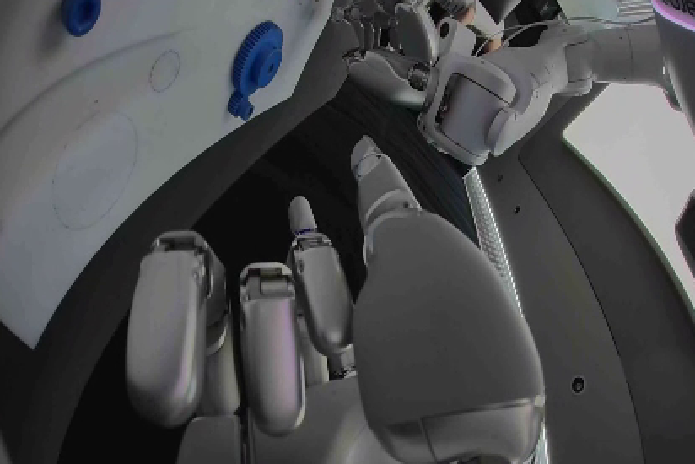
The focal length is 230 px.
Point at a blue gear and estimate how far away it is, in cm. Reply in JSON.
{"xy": [260, 58], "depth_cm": 16.5}
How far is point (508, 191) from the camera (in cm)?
202.2
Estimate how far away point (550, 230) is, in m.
1.461
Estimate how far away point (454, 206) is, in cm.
200.8
